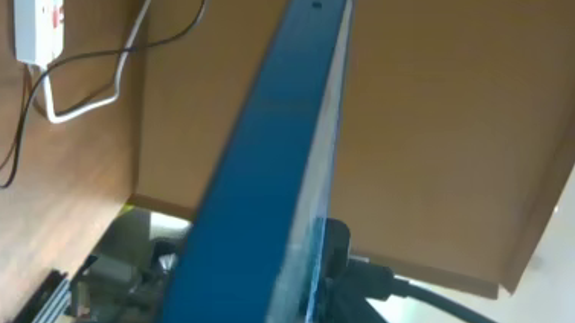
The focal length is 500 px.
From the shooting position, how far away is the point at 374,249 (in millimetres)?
1015

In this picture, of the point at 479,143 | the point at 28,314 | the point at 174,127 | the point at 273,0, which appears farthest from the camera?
the point at 174,127

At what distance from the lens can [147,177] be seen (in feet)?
3.377

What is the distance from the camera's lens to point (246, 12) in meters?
0.845

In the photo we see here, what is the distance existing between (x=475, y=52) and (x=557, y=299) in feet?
7.955

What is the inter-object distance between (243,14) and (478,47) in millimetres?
398

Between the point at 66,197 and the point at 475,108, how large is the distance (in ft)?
2.223

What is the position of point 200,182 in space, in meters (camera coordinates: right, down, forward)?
(-0.179, 0.041, 1.010)

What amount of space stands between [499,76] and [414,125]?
16.1 cm

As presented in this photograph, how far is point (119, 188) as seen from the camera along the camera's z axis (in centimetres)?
92.6

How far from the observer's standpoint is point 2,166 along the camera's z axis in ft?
1.699

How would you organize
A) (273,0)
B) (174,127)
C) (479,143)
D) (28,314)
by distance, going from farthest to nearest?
(174,127) → (479,143) → (273,0) → (28,314)

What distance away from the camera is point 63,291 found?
28.45 inches

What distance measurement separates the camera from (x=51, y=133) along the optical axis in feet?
1.999

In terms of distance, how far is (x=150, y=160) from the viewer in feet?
3.313

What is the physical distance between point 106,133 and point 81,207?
125 mm

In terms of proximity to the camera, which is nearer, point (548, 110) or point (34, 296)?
point (34, 296)

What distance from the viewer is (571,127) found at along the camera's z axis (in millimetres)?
858

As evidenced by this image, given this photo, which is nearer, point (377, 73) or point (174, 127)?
point (377, 73)

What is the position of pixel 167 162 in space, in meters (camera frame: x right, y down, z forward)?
(-0.247, 0.001, 1.005)

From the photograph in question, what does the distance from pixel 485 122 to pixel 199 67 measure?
1.706 ft

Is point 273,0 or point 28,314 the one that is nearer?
point 28,314

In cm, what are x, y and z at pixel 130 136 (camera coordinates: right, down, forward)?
(-29.7, -4.8, 92.1)
